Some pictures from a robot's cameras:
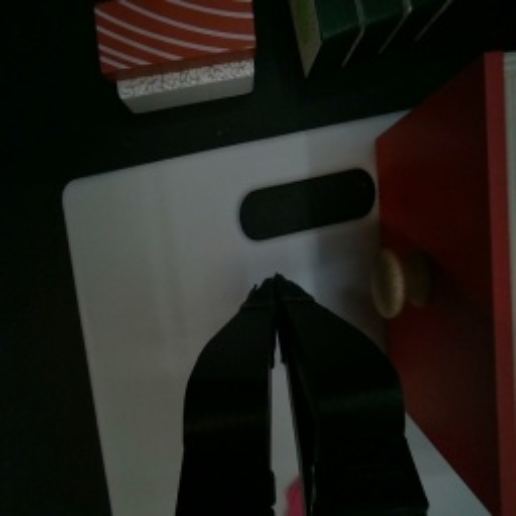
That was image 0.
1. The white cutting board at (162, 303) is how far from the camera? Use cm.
Maybe 19.3 centimeters.
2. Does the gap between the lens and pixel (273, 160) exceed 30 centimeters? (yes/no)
No
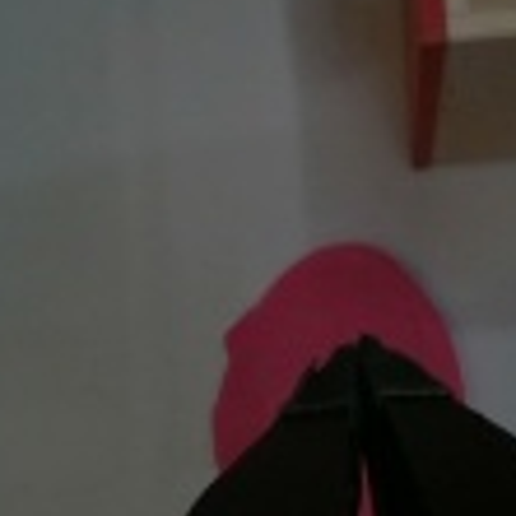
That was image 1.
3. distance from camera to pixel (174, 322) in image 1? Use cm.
I'd say 25.7 centimeters.
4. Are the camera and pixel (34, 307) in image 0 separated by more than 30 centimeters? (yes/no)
No
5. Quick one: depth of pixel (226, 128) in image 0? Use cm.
The camera is 19.1 centimeters from pixel (226, 128) in image 0.
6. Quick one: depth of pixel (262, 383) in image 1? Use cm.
I'd say 24.5 centimeters.
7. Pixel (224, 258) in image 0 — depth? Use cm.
The camera is 19.3 centimeters from pixel (224, 258) in image 0.
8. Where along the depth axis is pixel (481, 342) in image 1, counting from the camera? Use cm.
Estimated at 23.7 centimeters.
